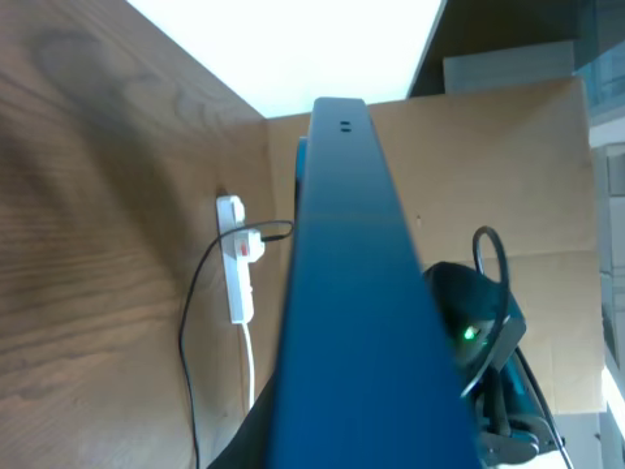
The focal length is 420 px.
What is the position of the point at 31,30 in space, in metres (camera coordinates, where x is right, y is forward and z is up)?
(-0.209, 0.318, 0.152)

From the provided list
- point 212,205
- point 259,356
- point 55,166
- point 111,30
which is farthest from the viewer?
point 259,356

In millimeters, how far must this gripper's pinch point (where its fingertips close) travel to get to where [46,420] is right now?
291

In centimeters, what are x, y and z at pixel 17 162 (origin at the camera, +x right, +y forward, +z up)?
(-20.3, 29.4, 5.0)

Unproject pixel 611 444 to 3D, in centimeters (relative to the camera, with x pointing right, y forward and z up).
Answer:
(220.0, 302.1, -154.8)

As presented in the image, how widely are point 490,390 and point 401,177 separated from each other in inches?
30.33

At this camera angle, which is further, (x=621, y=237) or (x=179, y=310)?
(x=621, y=237)

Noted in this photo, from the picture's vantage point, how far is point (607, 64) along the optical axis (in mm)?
2903

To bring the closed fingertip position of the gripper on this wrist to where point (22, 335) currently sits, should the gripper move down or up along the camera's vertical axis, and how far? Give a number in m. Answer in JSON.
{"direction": "down", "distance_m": 0.033}

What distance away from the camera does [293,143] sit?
42.71 inches

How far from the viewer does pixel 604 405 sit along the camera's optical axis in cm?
99.6

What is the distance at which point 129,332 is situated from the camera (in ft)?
1.331

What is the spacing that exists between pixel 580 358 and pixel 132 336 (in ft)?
3.377

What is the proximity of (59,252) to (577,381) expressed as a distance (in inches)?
44.48

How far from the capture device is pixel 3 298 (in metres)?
0.272

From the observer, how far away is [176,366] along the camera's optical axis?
0.493 meters

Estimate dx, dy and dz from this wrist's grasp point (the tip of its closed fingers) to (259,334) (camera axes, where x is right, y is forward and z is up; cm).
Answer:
(-10.3, 72.7, -15.9)

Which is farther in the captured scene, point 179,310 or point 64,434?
point 179,310

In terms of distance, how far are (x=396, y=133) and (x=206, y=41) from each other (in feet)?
1.854

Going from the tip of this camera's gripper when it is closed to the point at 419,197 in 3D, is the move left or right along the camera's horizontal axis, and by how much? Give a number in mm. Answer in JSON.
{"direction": "right", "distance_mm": 262}

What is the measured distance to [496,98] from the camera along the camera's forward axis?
3.226 ft

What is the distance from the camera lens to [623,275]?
2.812m

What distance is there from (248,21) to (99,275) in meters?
0.367

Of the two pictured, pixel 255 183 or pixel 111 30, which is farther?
pixel 255 183

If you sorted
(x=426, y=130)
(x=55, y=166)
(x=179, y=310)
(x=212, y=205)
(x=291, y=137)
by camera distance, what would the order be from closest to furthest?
(x=55, y=166)
(x=179, y=310)
(x=212, y=205)
(x=426, y=130)
(x=291, y=137)

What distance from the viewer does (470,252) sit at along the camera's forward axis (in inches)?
40.23

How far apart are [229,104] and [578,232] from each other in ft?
2.747
